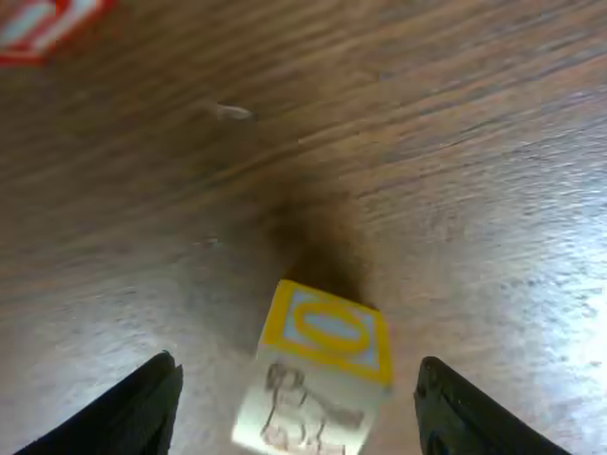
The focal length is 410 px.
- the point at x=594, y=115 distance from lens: 9.7 centimeters
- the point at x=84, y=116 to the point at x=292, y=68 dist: 5.9 centimeters
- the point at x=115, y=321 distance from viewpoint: 13.1 centimeters
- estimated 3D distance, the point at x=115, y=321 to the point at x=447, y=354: 10.4 centimeters
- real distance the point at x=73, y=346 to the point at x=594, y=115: 16.6 centimeters
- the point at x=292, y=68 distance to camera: 10.0 centimeters
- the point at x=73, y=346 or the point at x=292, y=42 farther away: The point at x=73, y=346
